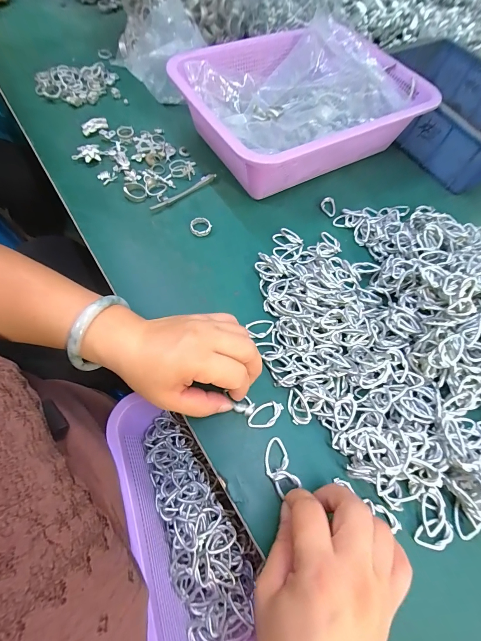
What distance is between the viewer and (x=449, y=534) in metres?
0.223

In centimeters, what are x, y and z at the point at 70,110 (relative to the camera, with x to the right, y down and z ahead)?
(-25.3, -31.1, 42.1)

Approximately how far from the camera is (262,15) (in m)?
0.448

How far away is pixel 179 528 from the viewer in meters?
0.272

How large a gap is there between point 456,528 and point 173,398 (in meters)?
0.251

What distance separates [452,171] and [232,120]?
306 mm

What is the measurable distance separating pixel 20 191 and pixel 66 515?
2.432ft

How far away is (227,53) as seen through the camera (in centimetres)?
38.2

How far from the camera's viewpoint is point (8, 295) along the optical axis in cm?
22.0

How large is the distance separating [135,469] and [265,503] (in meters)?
0.144

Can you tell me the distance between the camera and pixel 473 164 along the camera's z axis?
366 mm

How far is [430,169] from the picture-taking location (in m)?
0.413

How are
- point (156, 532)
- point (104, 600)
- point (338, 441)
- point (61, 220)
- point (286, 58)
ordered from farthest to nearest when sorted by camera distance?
point (61, 220) → point (286, 58) → point (156, 532) → point (338, 441) → point (104, 600)

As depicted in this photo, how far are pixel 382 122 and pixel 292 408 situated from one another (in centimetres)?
33.8

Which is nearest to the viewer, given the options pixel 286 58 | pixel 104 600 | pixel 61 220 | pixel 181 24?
pixel 104 600

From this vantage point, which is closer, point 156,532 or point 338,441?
point 338,441

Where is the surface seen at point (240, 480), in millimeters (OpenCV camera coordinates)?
(0, 132, 235)

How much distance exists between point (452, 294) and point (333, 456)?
0.604 ft

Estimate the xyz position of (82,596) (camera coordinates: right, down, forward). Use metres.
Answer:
(-0.075, 0.131, 0.135)

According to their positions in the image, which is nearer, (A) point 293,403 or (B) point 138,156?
(A) point 293,403

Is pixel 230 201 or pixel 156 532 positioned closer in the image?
pixel 156 532

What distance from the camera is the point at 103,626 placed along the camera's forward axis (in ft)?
0.446

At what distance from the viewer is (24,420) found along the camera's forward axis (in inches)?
6.84
